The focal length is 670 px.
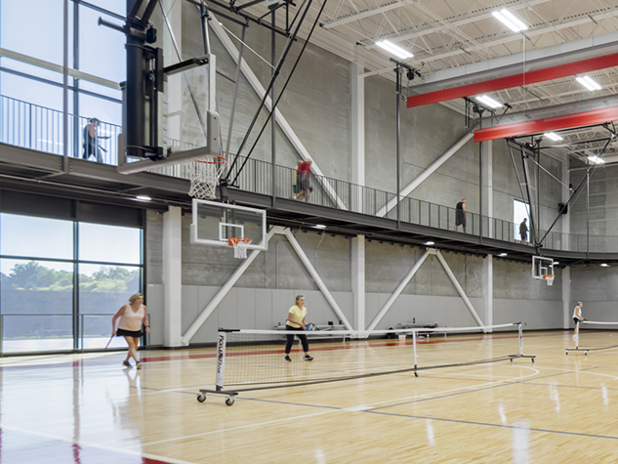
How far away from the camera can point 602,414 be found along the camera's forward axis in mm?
9022

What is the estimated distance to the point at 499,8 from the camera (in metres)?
22.3

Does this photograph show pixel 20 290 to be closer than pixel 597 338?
Yes

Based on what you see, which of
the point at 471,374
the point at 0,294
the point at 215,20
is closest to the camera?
the point at 471,374

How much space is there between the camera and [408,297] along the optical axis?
33.2 metres

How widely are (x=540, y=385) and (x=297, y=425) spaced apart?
245 inches

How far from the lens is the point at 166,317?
22988mm

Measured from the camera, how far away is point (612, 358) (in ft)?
62.9

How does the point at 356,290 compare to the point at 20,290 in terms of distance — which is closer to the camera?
the point at 20,290

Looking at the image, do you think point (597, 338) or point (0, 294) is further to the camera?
point (597, 338)

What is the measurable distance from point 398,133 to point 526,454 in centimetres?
2399

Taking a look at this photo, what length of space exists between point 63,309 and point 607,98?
24689 mm

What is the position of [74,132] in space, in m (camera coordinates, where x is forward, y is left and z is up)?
(20.96, 7.19, 3.07)

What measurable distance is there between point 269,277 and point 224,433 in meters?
18.6

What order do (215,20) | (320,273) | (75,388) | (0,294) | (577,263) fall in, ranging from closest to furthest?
(75,388) → (0,294) → (215,20) → (320,273) → (577,263)

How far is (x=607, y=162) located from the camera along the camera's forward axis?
4373 cm

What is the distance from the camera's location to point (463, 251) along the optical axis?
37.3 metres

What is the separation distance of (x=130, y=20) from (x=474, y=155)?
32190mm

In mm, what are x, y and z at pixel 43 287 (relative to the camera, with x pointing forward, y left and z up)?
(20953, 8110, -1699)

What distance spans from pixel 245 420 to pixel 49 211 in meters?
14.6

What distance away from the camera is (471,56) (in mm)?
28714

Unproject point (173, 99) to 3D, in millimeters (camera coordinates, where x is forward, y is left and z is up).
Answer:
(21987, 4385, 4314)

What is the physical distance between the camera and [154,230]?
2338 centimetres
